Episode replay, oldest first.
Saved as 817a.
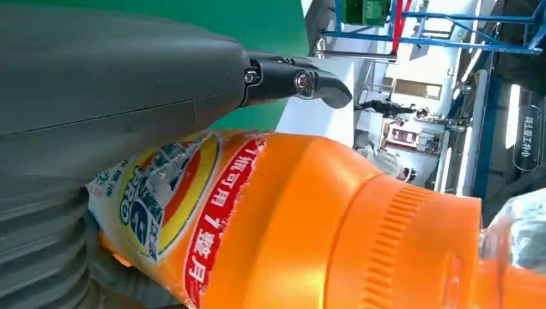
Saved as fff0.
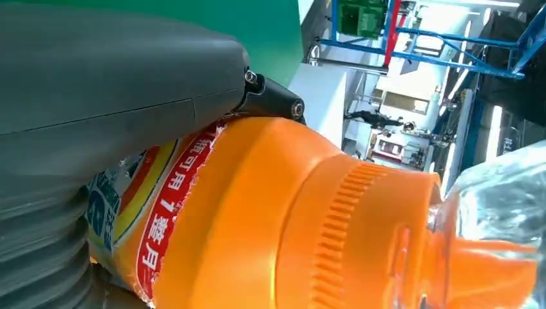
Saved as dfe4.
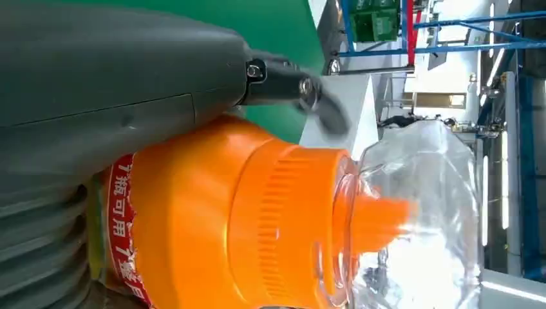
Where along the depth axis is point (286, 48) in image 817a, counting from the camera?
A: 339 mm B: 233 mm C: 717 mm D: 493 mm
C: 717 mm
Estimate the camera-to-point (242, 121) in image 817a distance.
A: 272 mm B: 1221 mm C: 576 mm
C: 576 mm
